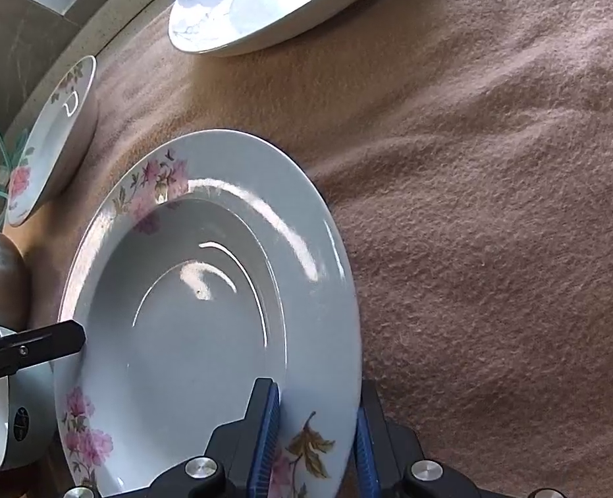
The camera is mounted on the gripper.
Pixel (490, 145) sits 13.1 cm from the camera.
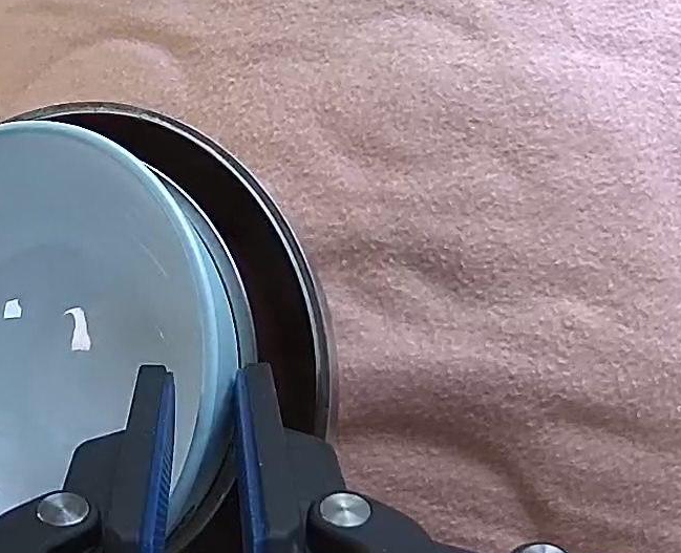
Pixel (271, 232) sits 13.6 cm from the camera.
